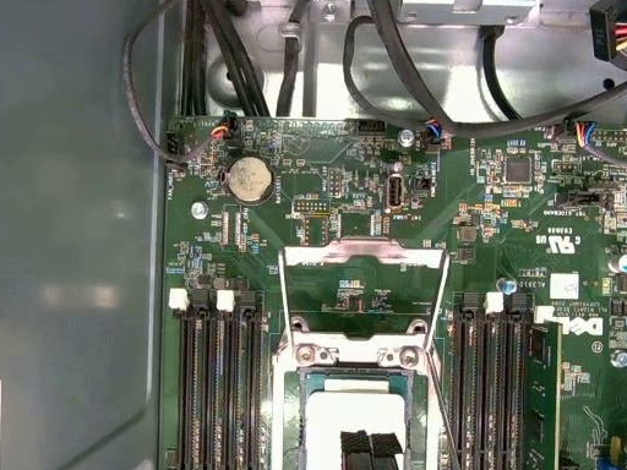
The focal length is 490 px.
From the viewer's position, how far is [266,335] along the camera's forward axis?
221mm

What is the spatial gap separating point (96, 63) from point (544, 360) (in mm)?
204

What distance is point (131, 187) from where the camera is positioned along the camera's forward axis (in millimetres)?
202

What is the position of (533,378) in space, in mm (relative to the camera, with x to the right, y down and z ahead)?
(95, 62, 201)

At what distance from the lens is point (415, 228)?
0.220m

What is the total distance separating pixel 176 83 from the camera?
243 mm

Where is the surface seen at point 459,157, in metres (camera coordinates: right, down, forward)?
(0.068, -0.036, 0.222)

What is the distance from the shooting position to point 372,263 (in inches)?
8.66

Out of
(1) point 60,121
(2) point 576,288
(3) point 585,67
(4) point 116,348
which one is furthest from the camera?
(3) point 585,67

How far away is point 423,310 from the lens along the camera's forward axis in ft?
0.715

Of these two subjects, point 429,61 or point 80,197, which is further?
point 429,61

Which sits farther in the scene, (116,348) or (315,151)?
(315,151)

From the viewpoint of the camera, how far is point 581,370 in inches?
8.31

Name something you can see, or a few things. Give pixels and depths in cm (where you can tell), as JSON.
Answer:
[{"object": "cpu cover", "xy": [364, 252]}, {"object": "green board", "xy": [499, 209], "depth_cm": 21.9}]

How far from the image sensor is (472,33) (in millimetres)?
239

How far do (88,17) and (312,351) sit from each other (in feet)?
0.498

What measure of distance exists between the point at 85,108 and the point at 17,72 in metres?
0.033

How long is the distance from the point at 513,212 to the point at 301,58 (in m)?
0.127
